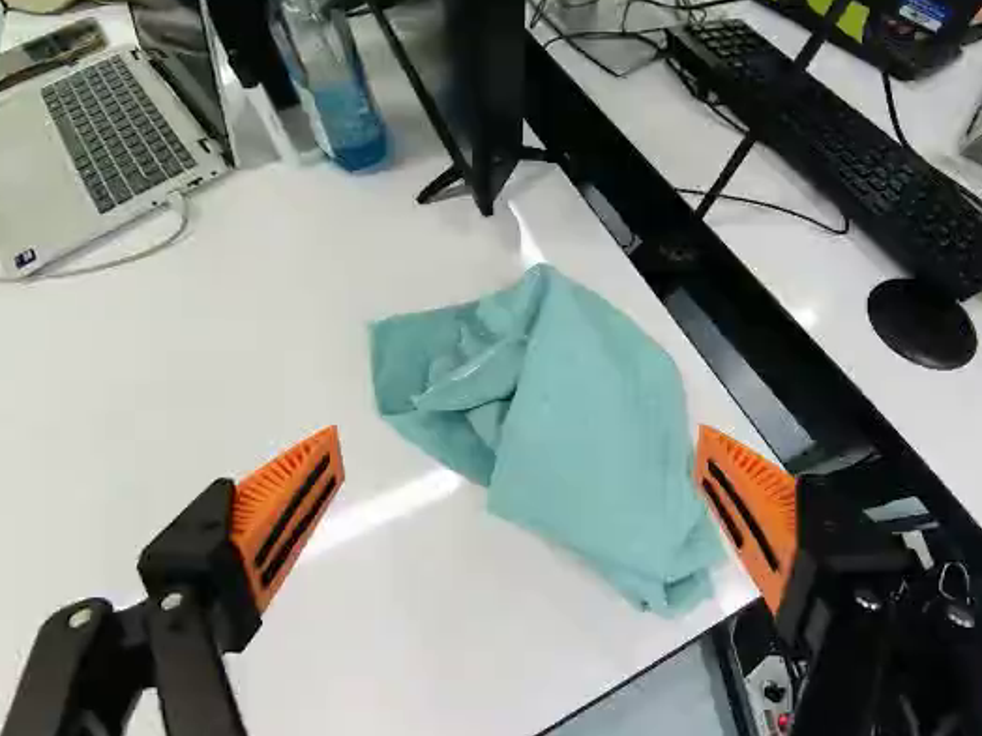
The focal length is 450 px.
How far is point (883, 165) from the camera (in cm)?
44.2
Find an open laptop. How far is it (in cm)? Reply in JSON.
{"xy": [111, 124], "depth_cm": 50.1}
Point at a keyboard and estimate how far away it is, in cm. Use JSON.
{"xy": [842, 152], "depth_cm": 44.7}
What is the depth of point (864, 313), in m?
0.390
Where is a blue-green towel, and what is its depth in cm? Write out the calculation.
Position in the image: (593, 435)
Opposite edges: (434, 309), (724, 552)
Size in pixels = √((724 − 434)² + (552 − 309)²) = 378 px
Physical size ≈ 29.0 cm
Depth = focal length × physical size / size in pixels = 450 × 29.0 / 378 = 34.5 cm
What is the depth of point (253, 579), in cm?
12.2
